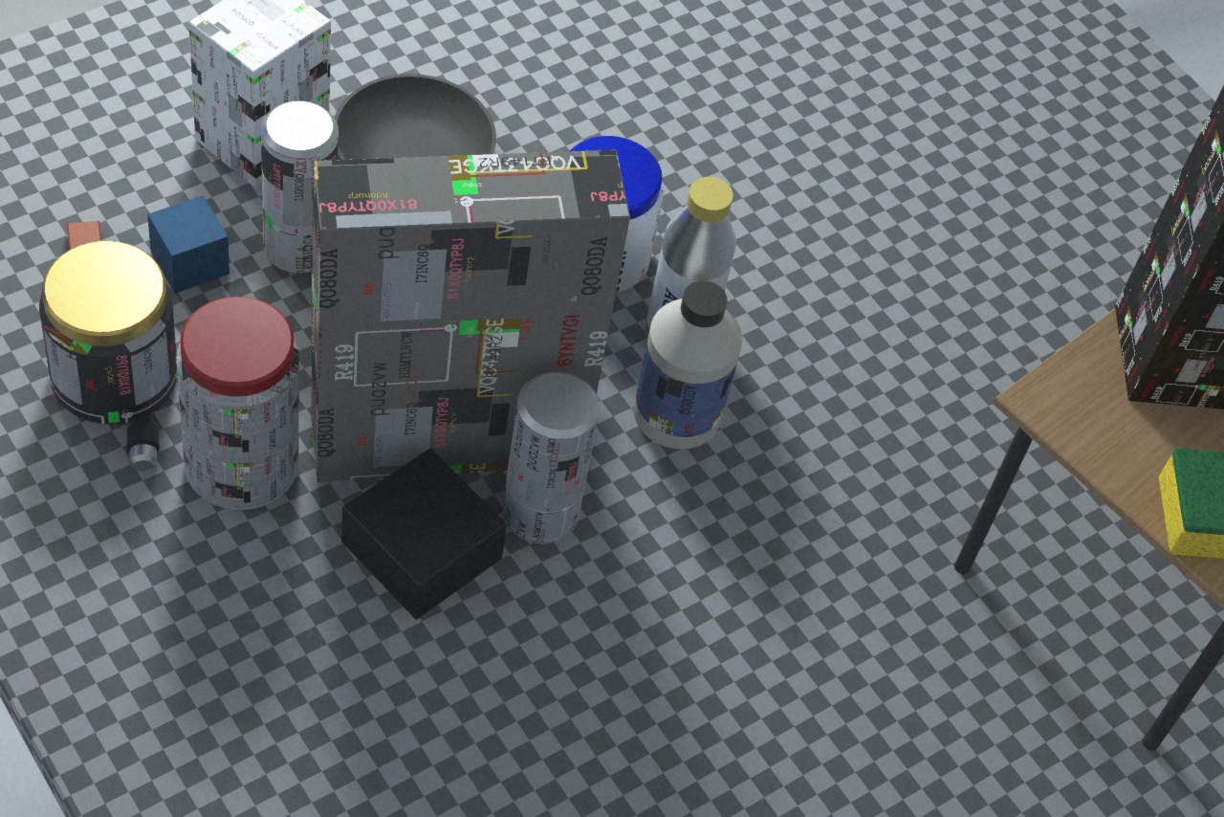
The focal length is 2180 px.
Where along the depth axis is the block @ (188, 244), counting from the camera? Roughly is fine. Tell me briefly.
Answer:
1.6 m, roughly.
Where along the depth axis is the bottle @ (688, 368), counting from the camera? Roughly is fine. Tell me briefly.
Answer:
1.5 m, roughly.
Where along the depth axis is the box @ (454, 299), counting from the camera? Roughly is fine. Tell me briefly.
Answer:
1.4 m, roughly.
